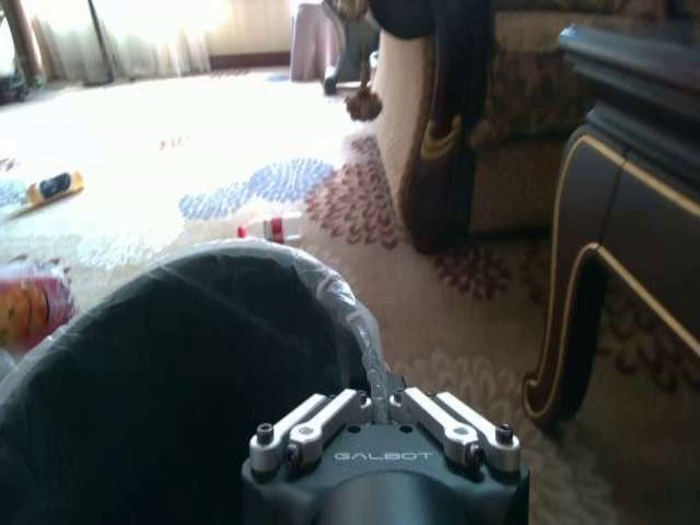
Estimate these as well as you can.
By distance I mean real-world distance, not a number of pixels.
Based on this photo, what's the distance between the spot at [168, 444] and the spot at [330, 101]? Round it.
224 centimetres.
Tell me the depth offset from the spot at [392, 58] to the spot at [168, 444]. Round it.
-104 centimetres.
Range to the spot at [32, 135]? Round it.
201 centimetres.
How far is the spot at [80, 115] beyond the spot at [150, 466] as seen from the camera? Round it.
201 centimetres.
